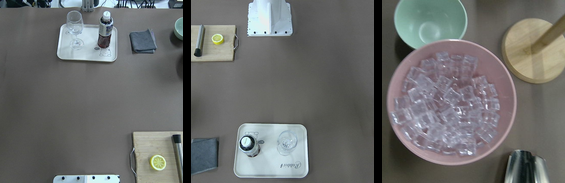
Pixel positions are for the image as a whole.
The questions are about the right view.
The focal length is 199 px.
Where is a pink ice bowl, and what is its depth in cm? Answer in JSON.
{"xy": [450, 101], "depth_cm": 35.8}
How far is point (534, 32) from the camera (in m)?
0.453
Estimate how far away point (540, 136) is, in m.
0.415
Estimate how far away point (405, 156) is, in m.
0.381
